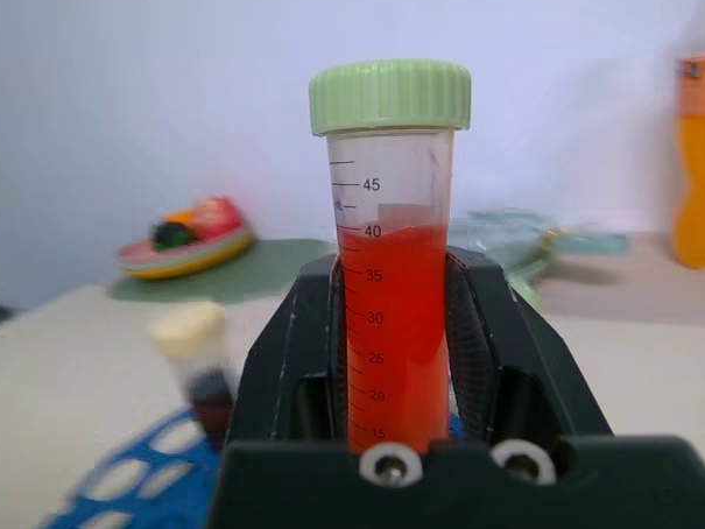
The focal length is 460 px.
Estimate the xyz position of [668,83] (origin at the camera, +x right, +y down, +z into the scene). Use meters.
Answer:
(0.306, -0.176, 0.440)

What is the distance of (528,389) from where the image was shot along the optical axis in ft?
0.21

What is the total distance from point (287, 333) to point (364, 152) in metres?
0.04

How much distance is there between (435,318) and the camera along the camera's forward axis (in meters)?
0.10

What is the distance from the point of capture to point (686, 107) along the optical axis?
377mm

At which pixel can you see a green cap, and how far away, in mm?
(390, 98), 77 mm

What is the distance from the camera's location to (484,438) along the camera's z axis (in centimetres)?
7.0

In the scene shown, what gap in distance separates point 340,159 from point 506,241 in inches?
14.04

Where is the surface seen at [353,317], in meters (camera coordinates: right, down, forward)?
(0.000, 0.011, 0.097)

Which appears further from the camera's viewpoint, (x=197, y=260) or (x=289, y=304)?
(x=197, y=260)

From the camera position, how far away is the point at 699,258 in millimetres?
406

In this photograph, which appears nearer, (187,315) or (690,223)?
(187,315)

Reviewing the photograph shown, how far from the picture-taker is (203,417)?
22.5 cm

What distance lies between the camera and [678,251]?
416 millimetres

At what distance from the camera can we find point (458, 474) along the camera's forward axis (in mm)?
54

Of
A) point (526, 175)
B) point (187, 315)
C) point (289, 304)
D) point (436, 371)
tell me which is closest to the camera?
point (289, 304)

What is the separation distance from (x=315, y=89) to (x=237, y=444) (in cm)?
6.1
